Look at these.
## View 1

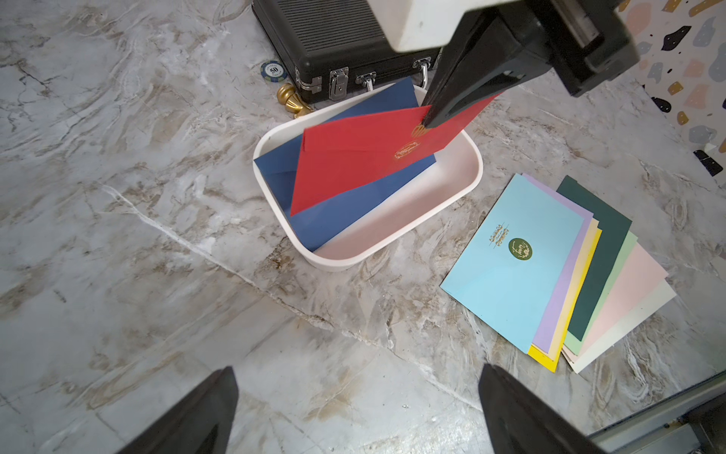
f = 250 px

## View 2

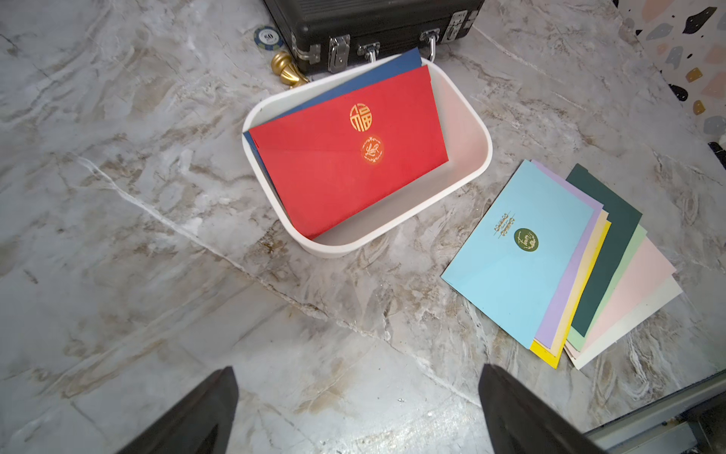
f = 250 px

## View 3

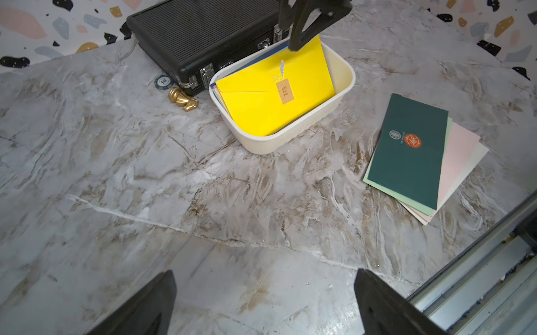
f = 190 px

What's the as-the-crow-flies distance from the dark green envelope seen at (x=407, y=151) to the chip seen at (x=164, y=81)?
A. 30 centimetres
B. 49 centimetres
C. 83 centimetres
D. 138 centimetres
B.
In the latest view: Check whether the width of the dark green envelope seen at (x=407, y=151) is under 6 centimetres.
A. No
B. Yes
A.
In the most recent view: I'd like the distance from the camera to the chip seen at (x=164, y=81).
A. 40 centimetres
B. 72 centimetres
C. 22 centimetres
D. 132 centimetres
A.
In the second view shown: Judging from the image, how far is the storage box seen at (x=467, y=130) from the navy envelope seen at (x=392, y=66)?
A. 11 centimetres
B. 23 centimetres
A.
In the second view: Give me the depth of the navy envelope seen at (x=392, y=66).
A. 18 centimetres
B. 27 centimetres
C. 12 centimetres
B.
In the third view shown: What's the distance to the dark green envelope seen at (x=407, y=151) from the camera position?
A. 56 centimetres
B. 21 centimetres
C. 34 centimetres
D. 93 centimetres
C.
